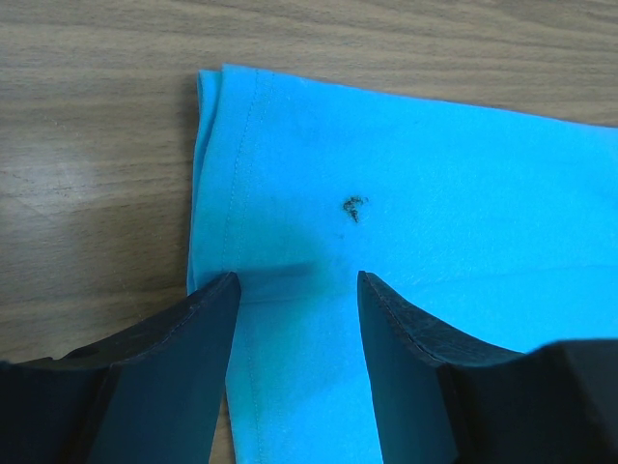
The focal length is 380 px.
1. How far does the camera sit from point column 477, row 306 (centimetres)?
about 21.1 cm
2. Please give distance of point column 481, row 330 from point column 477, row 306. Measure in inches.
about 0.6 in
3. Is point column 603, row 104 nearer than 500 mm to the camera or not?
yes
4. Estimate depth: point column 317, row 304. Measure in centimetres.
about 17.1 cm
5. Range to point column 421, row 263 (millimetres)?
about 189 mm
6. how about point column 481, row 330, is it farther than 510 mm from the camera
no
